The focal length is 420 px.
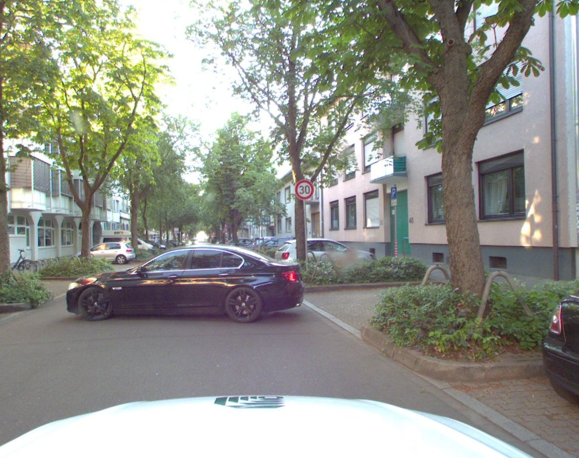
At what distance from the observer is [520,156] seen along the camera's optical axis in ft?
42.5

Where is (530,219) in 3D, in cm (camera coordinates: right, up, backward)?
(652, 24, -1249)

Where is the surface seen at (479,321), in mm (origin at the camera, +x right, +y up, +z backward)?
(2077, -1023, -4953)

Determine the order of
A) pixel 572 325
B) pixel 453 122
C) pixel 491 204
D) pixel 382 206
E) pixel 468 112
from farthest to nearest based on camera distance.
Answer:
pixel 382 206
pixel 491 204
pixel 453 122
pixel 468 112
pixel 572 325

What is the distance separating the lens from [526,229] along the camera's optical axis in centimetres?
1261

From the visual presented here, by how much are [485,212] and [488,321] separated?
10074mm

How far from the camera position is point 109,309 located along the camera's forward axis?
26.1 ft

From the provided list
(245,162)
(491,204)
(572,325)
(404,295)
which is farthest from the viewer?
(245,162)

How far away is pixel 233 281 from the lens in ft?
25.2

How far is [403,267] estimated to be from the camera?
1316cm

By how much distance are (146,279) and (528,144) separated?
427 inches

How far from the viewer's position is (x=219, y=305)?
7678 millimetres

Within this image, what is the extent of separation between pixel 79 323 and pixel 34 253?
21981 mm

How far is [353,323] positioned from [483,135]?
953 cm

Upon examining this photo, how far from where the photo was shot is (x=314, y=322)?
775cm

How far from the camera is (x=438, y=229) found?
16954 millimetres

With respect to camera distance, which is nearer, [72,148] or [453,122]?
[453,122]

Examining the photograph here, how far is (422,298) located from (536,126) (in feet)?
29.2

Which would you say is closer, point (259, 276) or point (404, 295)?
point (404, 295)

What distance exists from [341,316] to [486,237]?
8068 mm

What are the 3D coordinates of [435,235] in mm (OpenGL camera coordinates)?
(5466, -284, -17017)

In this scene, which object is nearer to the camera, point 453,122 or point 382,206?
point 453,122

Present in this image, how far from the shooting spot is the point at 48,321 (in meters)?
7.81
